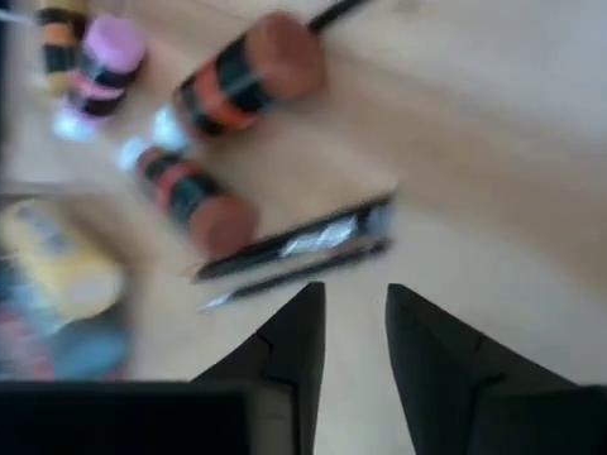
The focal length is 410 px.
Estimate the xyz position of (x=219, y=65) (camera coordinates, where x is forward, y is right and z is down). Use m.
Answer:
(0.179, -0.036, -0.070)

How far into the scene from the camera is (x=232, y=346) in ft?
0.785

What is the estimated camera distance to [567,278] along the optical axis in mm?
122

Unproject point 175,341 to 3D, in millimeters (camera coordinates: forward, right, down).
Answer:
(282, -87, 78)

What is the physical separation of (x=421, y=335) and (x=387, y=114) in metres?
0.106

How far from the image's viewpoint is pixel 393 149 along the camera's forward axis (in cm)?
15.9

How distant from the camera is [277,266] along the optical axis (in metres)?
0.207

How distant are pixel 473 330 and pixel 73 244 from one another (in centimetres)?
31.3

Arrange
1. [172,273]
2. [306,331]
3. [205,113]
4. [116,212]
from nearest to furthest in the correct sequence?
[306,331] < [205,113] < [172,273] < [116,212]

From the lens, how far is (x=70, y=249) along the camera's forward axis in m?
0.308

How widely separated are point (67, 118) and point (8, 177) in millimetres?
308

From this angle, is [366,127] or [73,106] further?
[73,106]

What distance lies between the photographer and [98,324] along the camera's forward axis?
1.026 feet

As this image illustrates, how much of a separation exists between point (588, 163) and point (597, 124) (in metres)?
0.011

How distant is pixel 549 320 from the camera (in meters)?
0.126

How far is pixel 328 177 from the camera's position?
0.599ft

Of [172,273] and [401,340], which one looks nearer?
[401,340]

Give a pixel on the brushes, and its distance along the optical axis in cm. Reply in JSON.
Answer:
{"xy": [324, 236], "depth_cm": 18.0}
